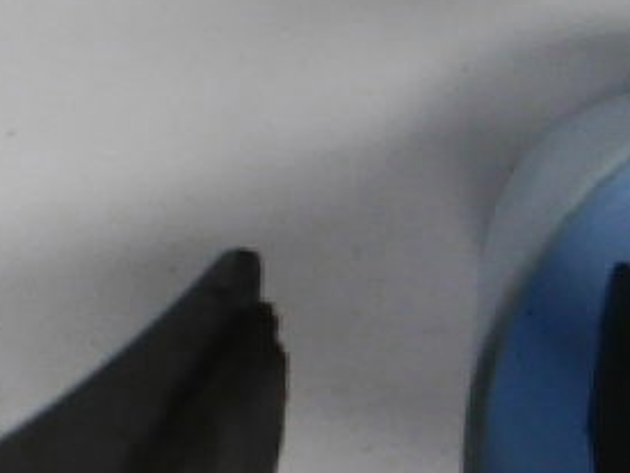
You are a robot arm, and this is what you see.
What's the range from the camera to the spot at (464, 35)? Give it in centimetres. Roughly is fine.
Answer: I'd estimate 18 centimetres.
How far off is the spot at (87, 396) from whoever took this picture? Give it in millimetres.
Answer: Maybe 95 millimetres.
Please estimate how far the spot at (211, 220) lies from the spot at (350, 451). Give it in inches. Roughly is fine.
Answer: About 2 inches, straight-line.
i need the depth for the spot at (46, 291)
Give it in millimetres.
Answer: Roughly 193 millimetres from the viewpoint.
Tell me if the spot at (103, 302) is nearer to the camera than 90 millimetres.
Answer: No
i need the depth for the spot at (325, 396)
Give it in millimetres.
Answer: It's about 195 millimetres away.
